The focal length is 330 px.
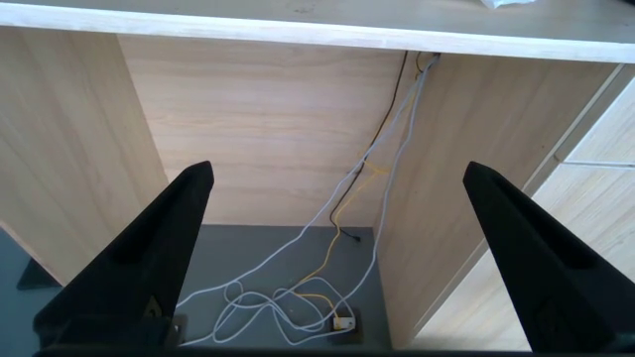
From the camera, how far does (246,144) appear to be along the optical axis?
3.278 feet

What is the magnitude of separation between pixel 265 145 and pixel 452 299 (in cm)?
64.5

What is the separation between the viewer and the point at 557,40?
28.3cm

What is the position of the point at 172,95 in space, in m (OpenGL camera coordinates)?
(-0.385, 0.252, -0.870)

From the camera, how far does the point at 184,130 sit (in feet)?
3.115

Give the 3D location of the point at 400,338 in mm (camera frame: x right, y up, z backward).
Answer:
(236, -427, -979)

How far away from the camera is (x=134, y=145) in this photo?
84.4 cm

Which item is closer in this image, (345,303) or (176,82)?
(176,82)

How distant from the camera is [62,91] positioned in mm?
570

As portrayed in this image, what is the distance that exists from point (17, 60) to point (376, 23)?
521 mm

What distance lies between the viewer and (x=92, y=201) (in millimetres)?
649

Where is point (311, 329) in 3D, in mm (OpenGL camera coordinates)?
(-25, -436, -1062)

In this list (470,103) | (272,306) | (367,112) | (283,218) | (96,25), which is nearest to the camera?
(96,25)

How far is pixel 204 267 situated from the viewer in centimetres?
115.4

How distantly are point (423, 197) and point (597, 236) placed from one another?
14.28 inches

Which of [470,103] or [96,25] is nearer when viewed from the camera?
[96,25]

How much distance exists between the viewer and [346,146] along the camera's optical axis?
1.011m

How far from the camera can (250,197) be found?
116.7cm

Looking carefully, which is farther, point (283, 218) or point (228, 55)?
point (283, 218)

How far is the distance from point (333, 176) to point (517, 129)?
659mm

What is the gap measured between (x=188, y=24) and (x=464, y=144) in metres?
0.543

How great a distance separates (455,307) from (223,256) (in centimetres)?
77.6

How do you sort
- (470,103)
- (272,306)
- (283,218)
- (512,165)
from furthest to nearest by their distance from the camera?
1. (283,218)
2. (272,306)
3. (470,103)
4. (512,165)
